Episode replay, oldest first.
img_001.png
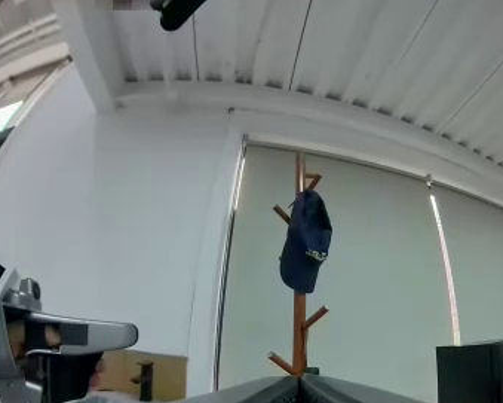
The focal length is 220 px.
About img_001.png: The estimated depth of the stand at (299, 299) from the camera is 0.5 metres.
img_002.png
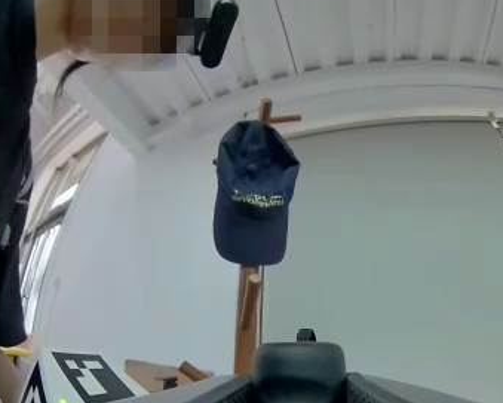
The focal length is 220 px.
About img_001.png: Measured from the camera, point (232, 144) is 1.7 metres away.
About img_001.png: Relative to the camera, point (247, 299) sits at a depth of 1.3 metres.
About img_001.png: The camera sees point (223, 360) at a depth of 1.1 metres.
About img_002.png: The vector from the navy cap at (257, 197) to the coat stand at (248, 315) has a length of 0.2 metres.
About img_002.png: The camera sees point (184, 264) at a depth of 1.3 metres.
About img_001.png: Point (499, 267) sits 1.4 metres from the camera.
